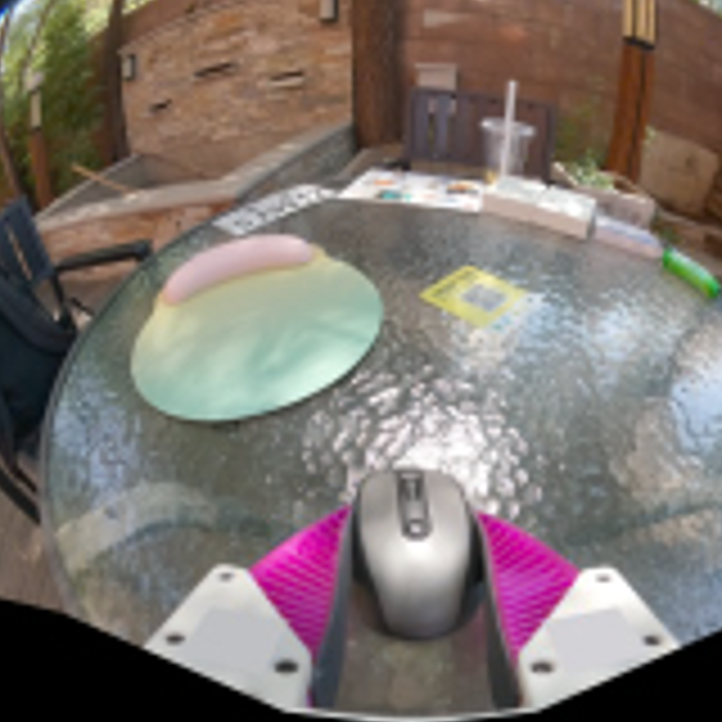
Let me know the depth of the spot at (444, 92). -> 103 cm.
Depth check: is the spot at (110, 205) in front of the spot at (606, 119) from the camera's point of view? -> Yes.
How far is the spot at (394, 42) from where the picture was taken? -> 244 cm.
What's the spatial distance between the spot at (110, 205) and the spot at (178, 430)? -> 230 cm.
Which would the camera see as farther away: the spot at (399, 187) or the spot at (489, 268)? -> The spot at (399, 187).
Estimate the true distance between the spot at (399, 187) and the spot at (394, 42). -> 300 cm.
Can you tell how far the spot at (178, 430) is from the camera? -> 25 cm.
